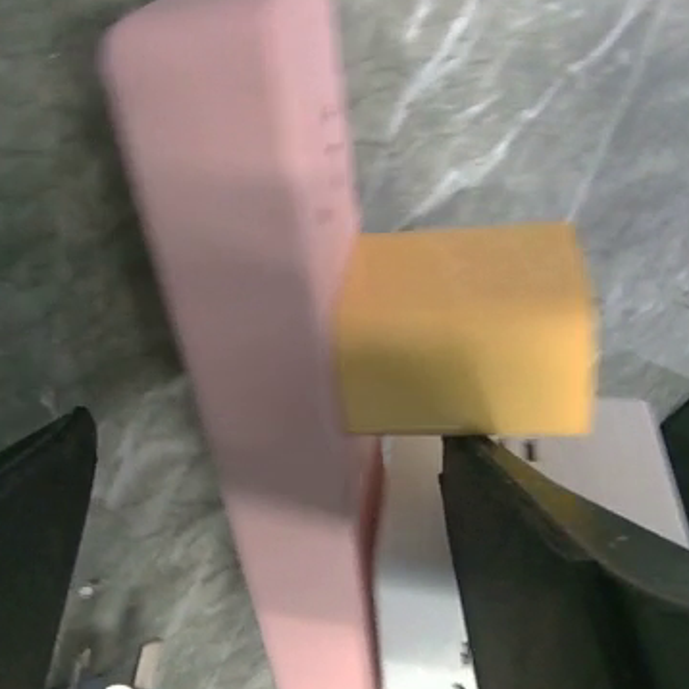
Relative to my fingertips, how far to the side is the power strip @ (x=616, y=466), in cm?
7.2 cm to the right
